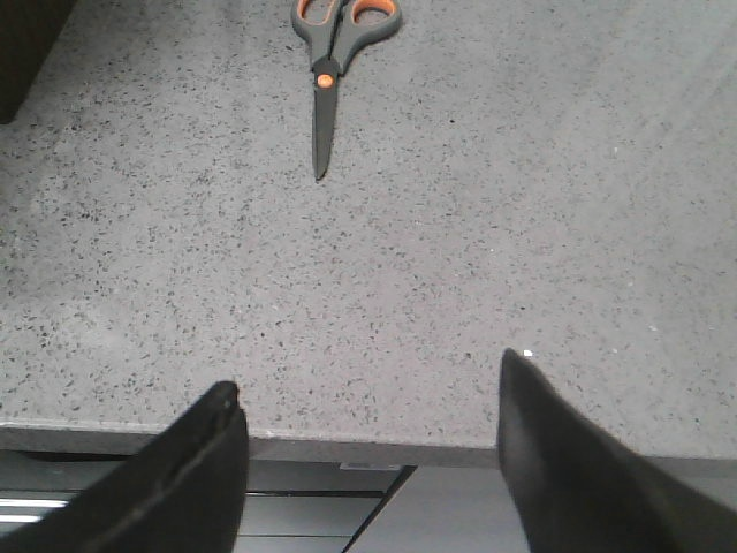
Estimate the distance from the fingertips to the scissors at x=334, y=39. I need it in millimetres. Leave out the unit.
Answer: 345
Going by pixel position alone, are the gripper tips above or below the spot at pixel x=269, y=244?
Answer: below
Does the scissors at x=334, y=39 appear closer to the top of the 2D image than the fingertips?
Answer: yes
